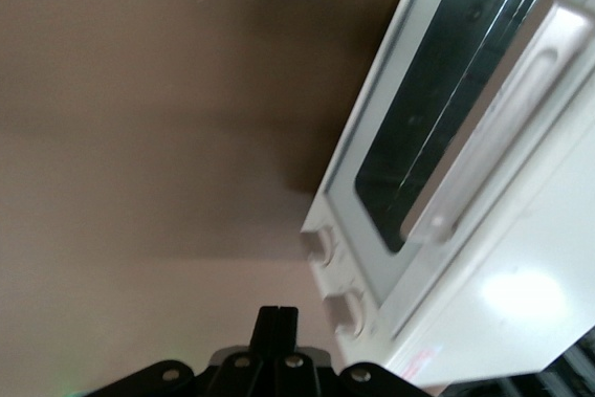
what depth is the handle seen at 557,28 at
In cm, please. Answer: About 16.4 centimetres from the camera.
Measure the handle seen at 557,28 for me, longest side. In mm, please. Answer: That's around 130 millimetres.
